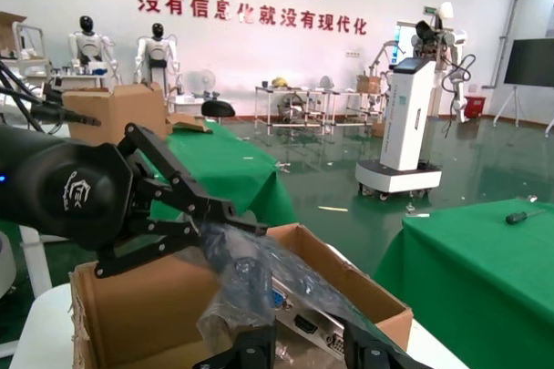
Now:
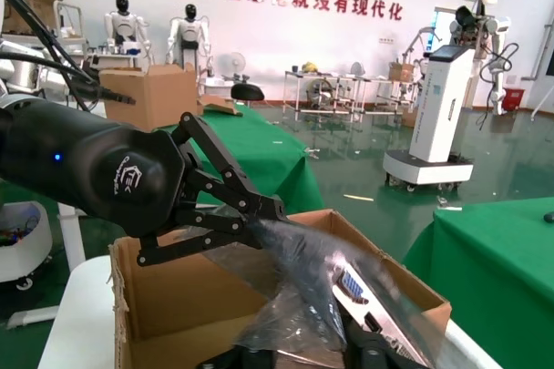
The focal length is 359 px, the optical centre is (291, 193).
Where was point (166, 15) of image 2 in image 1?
[132, 34]
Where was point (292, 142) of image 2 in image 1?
[263, 157]
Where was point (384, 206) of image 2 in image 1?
[358, 215]
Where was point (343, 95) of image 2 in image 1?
[313, 108]
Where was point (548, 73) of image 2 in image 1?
[505, 81]
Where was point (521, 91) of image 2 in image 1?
[483, 99]
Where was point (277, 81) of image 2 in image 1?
[248, 97]
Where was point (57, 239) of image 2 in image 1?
[21, 268]
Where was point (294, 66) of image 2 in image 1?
[264, 82]
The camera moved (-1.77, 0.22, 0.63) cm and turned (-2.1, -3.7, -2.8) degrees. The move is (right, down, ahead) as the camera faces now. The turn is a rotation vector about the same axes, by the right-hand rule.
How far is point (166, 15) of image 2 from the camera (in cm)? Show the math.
Same point in image 1: (132, 34)
Lens distortion: small
Without the rotation = (132, 34) rotated by (2.1, 3.7, 2.8) degrees = (165, 15)
Parallax in x = 165 - 166 = -1 px, too small to triangulate
Depth ≈ 477.3 cm
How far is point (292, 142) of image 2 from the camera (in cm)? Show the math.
Same point in image 1: (263, 157)
Lens distortion: small
Without the rotation = (263, 157) rotated by (2.1, 3.7, 2.8) degrees = (288, 143)
Parallax in x = 288 - 292 = -4 px, too small to triangulate
Depth ≈ 152.4 cm
